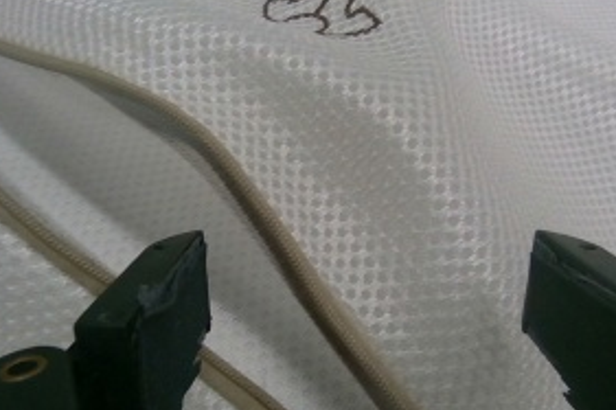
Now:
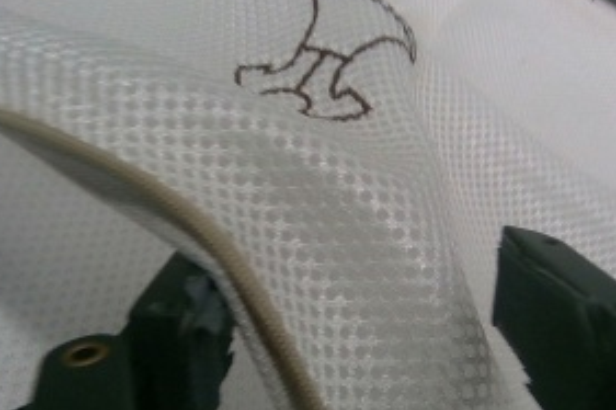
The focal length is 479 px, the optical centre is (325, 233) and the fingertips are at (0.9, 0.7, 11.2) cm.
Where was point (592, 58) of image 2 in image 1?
out of view
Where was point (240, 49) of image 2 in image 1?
out of view
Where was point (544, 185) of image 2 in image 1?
[591, 76]
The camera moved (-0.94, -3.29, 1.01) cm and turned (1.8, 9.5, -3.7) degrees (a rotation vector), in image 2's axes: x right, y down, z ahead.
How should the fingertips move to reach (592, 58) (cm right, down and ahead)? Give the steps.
Match in image 1: out of view, so can't triangulate
Depth by eye ≈ 29.1 cm
Right of the camera ≈ 16.4 cm
Down from the camera ≈ -10.8 cm
From the fingertips = (right, down, depth) − fingertips = (16.4, -10.8, 29.1) − (0.9, 0.7, 11.2) = (15.5, -11.5, 17.9) cm
Between the fingers? no
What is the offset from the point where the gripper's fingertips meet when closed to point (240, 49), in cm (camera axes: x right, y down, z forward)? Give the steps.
Match in image 1: out of view, so can't triangulate
Depth by eye ≈ 20.8 cm
Right of the camera = (x − centre x) × depth / focal length = (240 − 325) × 20.8 / 479 = -3.7 cm
Down from the camera = (y − centre y) × depth / focal length = (49 − 233) × 20.8 / 479 = -8.0 cm
From the fingertips = (right, down, depth) − fingertips = (-3.7, -8.0, 20.8) − (0.9, 0.7, 11.2) = (-4.6, -8.7, 9.6) cm
Between the fingers? no
